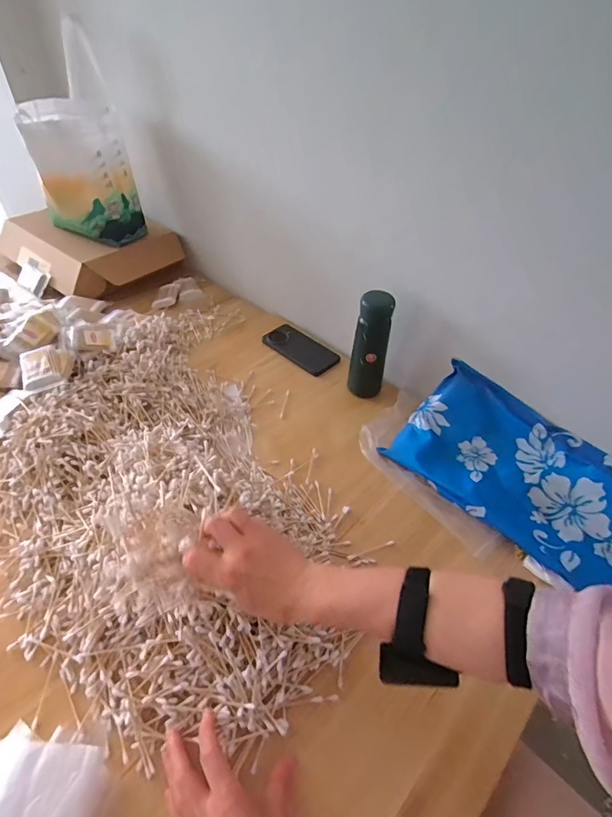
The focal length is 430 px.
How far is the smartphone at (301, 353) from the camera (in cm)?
82.0
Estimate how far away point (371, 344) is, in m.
0.667
